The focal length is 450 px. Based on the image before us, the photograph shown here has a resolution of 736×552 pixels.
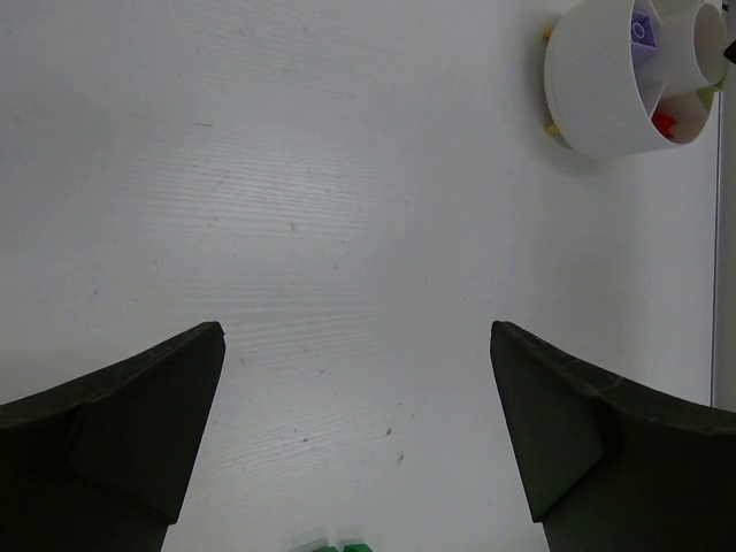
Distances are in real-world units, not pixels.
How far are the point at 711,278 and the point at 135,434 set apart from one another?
30.10 inches

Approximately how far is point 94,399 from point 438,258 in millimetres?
307

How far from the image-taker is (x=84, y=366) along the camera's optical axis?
0.24 m

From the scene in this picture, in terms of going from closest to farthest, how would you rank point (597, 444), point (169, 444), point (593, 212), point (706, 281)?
point (597, 444), point (169, 444), point (593, 212), point (706, 281)

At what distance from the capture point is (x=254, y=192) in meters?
0.29

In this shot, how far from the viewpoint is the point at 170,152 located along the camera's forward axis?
26.0cm

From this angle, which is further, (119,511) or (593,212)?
(593,212)

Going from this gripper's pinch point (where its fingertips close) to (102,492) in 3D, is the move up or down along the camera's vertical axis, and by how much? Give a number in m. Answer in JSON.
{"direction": "down", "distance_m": 0.024}

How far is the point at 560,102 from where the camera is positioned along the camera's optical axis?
1.305ft

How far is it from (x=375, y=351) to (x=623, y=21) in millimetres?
314

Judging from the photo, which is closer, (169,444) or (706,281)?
(169,444)

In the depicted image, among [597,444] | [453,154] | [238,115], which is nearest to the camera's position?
[597,444]

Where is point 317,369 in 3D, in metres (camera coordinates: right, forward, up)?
(-0.037, 0.316, -0.061)

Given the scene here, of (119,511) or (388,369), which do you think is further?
(388,369)

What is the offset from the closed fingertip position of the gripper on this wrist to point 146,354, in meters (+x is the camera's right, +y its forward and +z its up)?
(-0.050, -0.038, -0.002)

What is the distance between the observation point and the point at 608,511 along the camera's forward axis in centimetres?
7.7

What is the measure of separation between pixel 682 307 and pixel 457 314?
0.40 metres

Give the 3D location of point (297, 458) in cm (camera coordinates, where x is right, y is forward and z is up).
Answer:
(-5.1, 31.0, -12.1)

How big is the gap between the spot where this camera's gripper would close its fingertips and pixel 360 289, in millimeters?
182

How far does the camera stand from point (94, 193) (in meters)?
0.24

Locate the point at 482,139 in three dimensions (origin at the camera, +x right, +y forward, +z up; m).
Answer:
(0.096, 0.389, 0.124)

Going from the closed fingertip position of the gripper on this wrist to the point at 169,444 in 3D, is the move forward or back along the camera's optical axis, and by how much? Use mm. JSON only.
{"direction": "back", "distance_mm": 37}

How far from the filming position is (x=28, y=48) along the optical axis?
22.4cm

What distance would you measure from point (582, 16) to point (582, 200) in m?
0.17

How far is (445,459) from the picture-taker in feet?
1.25

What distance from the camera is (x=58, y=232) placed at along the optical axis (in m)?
0.23

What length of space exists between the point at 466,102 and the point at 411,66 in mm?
61
